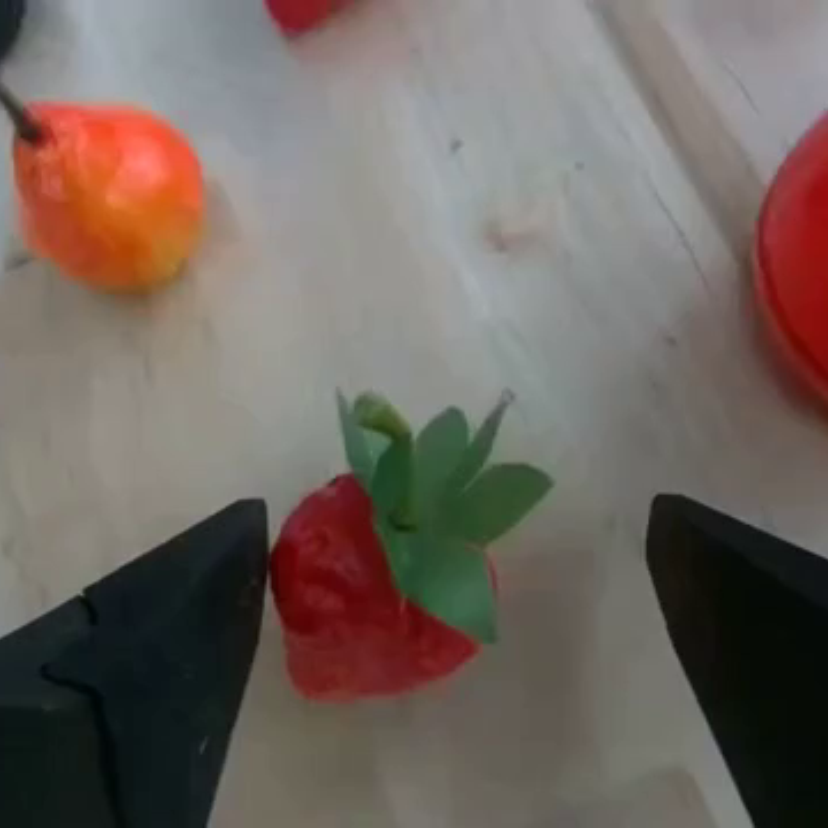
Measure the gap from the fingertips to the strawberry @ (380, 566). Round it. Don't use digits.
Two centimetres.
